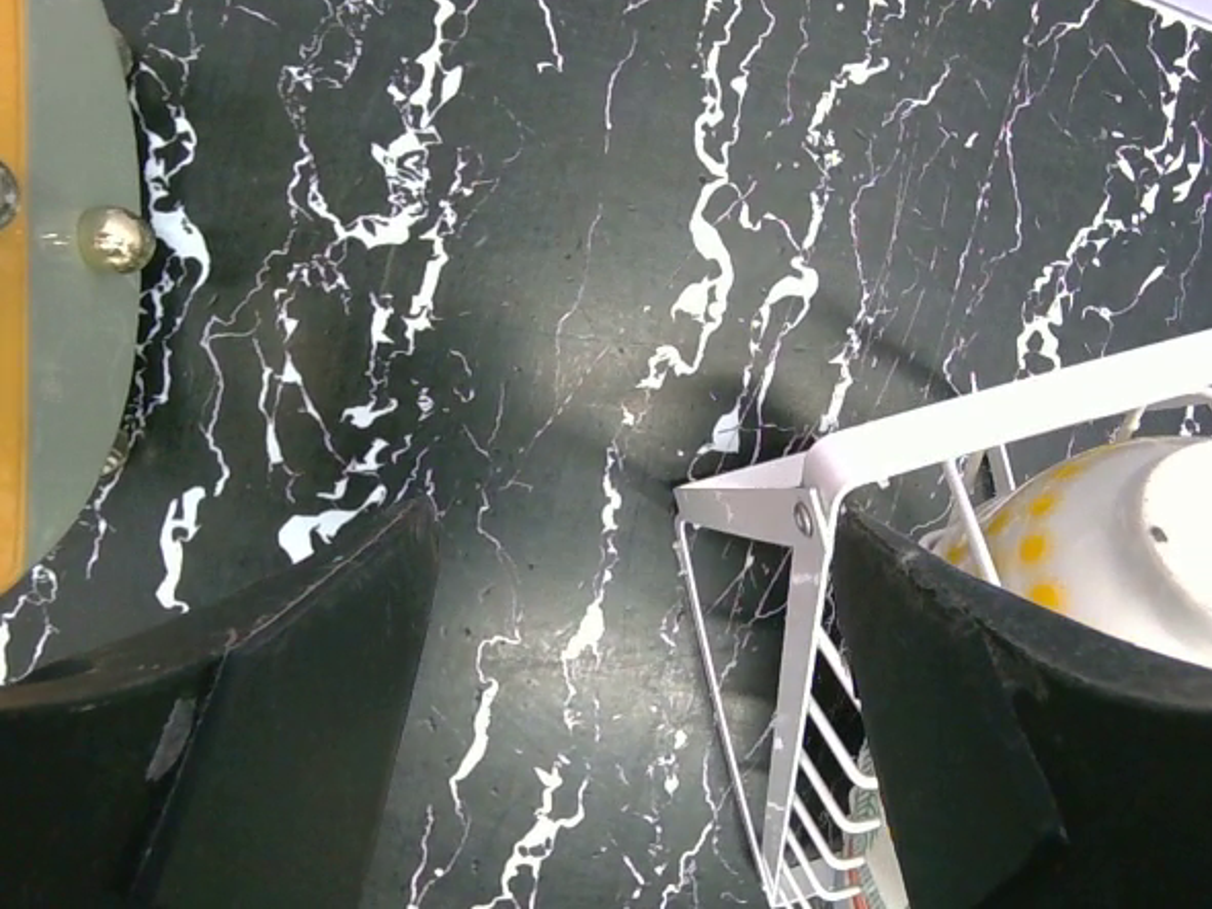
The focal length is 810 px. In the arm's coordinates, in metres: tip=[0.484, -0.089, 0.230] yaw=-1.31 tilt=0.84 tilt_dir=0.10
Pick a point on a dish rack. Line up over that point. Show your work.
Dish rack: pixel (786, 503)
Where the gripper would land: (555, 445)
Gap right in the picture ≈ 0.041 m
Gap up in the picture ≈ -0.001 m
Picture right, in the arm's axes = (cos(yaw), sin(yaw)) = (cos(-1.31), sin(-1.31)) = (0.258, -0.966)
Picture up, in the arm's axes = (-sin(yaw), cos(yaw)) = (0.966, 0.258)
Move = gap right × picture right + gap up × picture up = 0.041 × (0.258, -0.966) + (-0.001) × (0.966, 0.258) = (0.010, -0.040) m
New position = tip + move = (0.484, -0.089) + (0.010, -0.040) = (0.494, -0.129) m
Distance to move = √(0.010² + (-0.040)²) = 0.041 m
Lined up before moving (within 0.02 m)? 0.041 ≥ 0.02, so no
